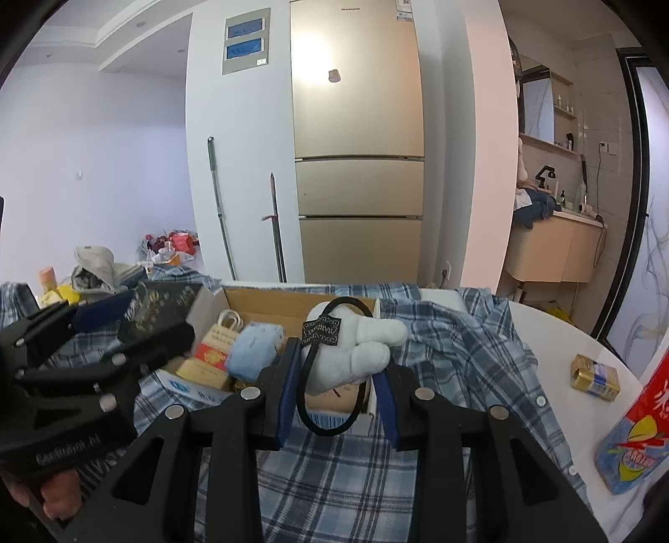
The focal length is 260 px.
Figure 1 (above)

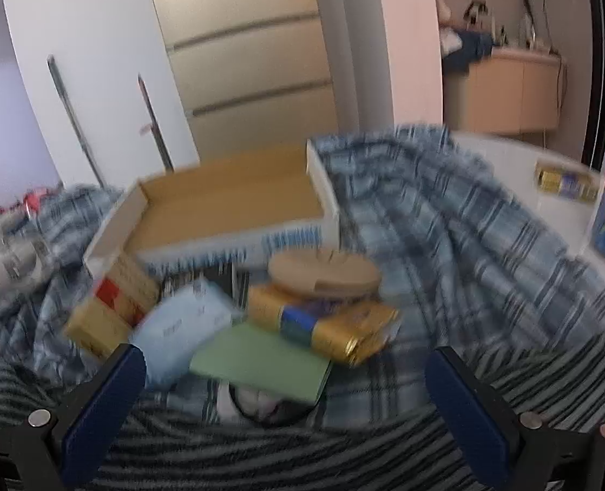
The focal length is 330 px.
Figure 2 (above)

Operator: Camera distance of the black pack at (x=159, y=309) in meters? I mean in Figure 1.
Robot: 0.130
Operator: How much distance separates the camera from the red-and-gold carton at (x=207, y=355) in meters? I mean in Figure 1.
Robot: 0.253
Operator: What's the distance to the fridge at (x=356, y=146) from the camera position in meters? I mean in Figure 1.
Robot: 0.915
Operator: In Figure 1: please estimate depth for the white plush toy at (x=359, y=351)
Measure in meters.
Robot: 0.101
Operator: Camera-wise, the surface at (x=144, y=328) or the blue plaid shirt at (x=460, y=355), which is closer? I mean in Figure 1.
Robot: surface at (x=144, y=328)
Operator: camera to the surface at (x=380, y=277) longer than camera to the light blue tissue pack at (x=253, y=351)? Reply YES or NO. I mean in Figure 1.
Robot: YES
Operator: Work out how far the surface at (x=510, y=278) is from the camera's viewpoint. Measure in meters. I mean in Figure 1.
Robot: 1.491
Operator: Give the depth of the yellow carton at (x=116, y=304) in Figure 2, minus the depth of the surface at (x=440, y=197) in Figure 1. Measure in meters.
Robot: -1.234
